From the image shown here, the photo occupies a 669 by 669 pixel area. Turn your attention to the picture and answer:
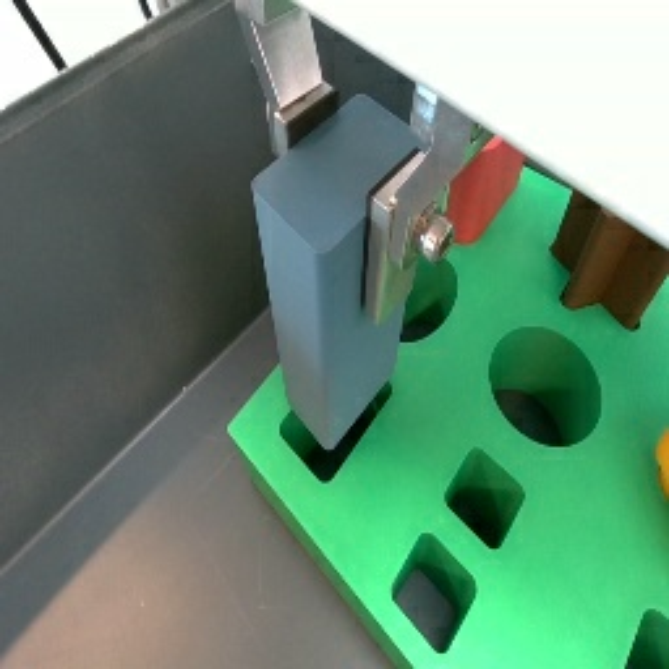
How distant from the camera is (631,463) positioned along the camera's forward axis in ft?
0.593

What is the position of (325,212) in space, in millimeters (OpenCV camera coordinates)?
(0, -25, 113)

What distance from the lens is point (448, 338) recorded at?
0.720ft

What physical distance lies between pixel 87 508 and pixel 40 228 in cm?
12.7

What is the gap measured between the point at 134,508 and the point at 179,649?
0.225ft

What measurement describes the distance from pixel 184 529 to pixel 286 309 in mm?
148

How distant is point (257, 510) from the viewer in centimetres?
23.7

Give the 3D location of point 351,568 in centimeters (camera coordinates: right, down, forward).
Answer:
(1.0, 7.5, 17.2)

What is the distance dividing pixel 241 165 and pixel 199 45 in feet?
0.184

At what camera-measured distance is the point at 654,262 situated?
186 mm

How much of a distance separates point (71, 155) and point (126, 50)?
49mm

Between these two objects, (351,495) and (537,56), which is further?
(351,495)

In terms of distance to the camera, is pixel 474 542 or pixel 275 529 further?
pixel 275 529

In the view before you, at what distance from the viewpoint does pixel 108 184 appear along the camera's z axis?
0.709 ft

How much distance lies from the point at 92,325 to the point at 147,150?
0.080 m

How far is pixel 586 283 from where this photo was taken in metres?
0.207

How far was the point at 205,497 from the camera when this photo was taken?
0.798ft

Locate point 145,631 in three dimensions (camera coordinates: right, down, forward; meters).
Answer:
(-0.096, 0.118, 0.213)

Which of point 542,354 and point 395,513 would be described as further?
point 542,354

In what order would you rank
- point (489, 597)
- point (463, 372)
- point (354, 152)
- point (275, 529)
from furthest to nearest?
point (275, 529), point (463, 372), point (489, 597), point (354, 152)

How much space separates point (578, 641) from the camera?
153 mm

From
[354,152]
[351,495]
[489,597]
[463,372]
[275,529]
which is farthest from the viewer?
[275,529]

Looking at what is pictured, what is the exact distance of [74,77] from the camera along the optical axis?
196 mm
